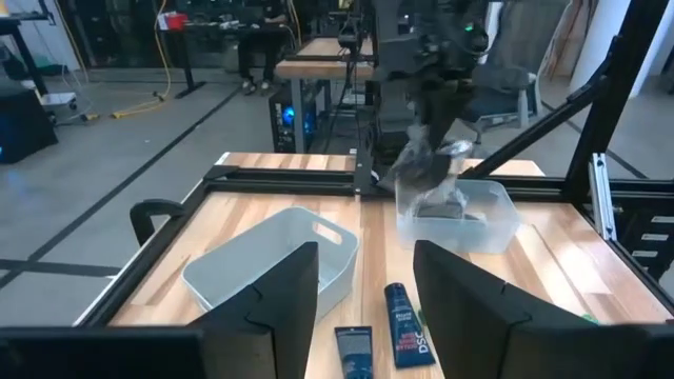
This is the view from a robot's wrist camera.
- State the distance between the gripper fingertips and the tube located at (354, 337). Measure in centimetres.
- 33.3 centimetres
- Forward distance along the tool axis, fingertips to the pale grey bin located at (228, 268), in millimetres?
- 303 millimetres
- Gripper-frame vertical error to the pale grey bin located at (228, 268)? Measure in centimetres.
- Down 19.9 centimetres
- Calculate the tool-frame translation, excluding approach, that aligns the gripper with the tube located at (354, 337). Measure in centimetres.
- Right 0.7 centimetres, down 24.4 centimetres
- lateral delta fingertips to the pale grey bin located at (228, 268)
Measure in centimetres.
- Left 16.2 centimetres
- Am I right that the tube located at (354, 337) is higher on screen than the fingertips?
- No
